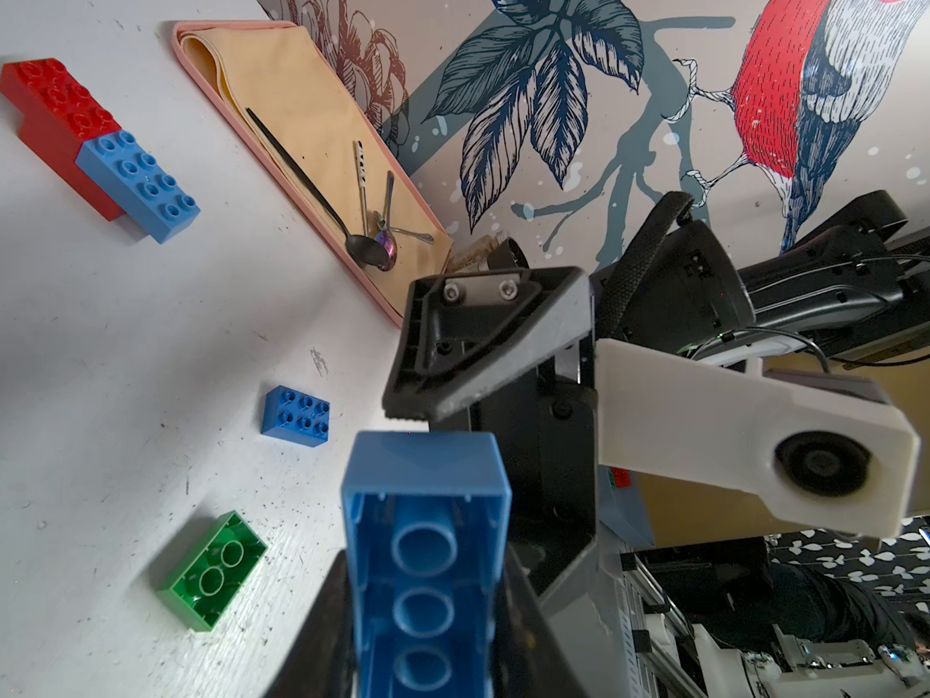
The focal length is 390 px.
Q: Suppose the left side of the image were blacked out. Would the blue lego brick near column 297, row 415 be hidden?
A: yes
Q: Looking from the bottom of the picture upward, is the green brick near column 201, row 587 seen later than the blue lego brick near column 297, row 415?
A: no
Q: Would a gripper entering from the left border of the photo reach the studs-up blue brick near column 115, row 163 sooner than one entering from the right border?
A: yes
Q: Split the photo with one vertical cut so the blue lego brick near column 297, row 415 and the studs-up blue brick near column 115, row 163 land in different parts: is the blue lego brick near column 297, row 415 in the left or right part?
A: right
